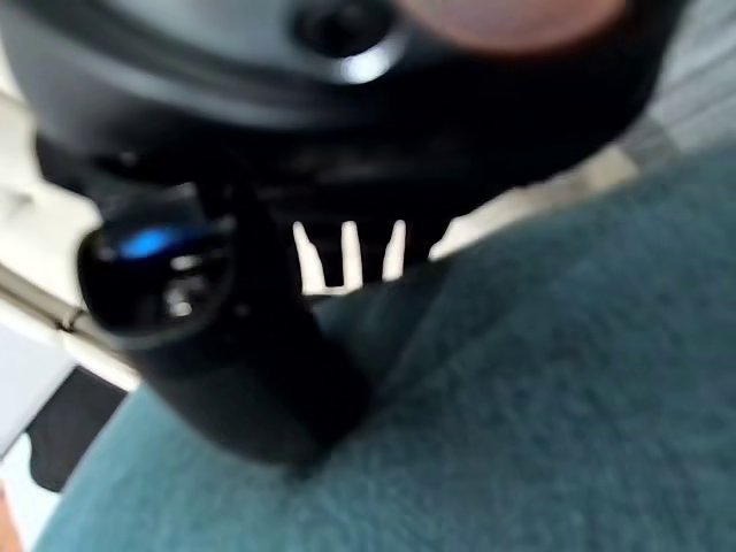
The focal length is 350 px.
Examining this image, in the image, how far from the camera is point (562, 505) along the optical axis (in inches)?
2.48

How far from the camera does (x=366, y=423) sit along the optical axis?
0.278 feet

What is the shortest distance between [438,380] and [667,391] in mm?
44

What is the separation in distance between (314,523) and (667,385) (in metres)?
0.08

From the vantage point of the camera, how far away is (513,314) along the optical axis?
0.08m

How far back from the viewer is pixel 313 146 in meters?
0.06

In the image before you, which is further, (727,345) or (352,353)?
(352,353)

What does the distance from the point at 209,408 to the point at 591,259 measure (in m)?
0.09

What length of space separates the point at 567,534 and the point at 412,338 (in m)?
0.05

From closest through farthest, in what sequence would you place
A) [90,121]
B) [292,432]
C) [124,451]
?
[90,121], [292,432], [124,451]

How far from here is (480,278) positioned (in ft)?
0.30

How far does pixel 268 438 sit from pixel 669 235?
10.0 cm

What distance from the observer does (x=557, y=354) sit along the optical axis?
0.243ft

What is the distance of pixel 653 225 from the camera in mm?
80

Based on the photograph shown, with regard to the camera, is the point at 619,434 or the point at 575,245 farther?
the point at 575,245

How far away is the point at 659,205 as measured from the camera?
8.1 cm

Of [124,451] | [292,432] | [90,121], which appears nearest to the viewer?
[90,121]

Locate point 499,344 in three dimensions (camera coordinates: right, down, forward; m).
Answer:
(0.032, 0.013, 0.083)

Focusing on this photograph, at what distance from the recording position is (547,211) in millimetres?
93

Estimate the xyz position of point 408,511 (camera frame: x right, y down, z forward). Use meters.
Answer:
(0.009, 0.048, 0.075)

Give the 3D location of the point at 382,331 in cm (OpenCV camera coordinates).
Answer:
(0.5, 1.3, 10.0)

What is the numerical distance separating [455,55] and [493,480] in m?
0.08

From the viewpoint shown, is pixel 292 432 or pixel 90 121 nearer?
pixel 90 121
